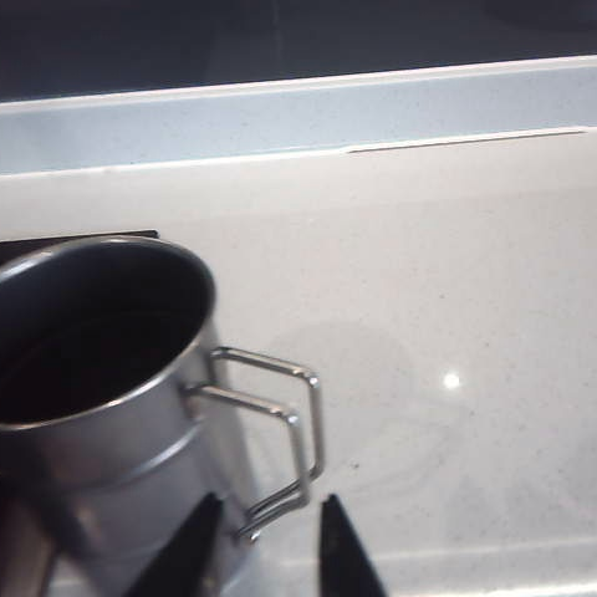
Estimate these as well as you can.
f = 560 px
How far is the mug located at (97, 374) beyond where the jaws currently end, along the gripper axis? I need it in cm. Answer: 8.9
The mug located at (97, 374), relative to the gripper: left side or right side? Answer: left
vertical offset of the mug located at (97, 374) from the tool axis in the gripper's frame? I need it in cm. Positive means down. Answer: 4.3
